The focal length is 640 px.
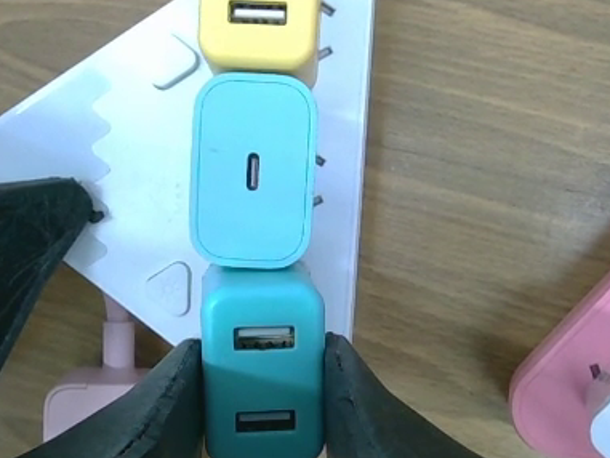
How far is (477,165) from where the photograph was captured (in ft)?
0.669

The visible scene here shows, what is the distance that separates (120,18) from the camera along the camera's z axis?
0.745 feet

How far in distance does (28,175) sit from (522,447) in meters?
0.175

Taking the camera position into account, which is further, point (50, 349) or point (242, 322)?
point (50, 349)

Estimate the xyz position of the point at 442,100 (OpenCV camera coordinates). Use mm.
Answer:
(44, -41, 206)

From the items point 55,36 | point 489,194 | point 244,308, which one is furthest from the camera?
point 55,36

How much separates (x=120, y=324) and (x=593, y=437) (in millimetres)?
148

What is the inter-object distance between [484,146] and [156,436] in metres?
0.147

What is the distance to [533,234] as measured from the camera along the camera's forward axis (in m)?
0.201

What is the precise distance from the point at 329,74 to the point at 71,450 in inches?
4.76

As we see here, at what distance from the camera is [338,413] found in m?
0.106

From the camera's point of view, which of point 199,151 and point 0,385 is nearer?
point 199,151

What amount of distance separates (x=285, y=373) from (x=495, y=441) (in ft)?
0.357

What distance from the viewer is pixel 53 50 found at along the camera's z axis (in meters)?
0.233

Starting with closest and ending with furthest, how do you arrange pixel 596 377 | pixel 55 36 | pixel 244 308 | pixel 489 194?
pixel 244 308
pixel 596 377
pixel 489 194
pixel 55 36

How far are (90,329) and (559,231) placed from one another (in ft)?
0.548

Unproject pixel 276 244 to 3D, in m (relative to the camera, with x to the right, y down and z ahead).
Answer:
(-0.006, 0.003, 0.132)

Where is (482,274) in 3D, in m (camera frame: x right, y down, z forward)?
(0.057, 0.015, 0.204)

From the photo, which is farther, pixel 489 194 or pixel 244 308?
pixel 489 194

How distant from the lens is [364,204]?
211 millimetres

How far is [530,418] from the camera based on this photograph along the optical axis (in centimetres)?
17.2

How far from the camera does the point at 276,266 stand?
13.3cm

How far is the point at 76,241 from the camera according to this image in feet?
0.603
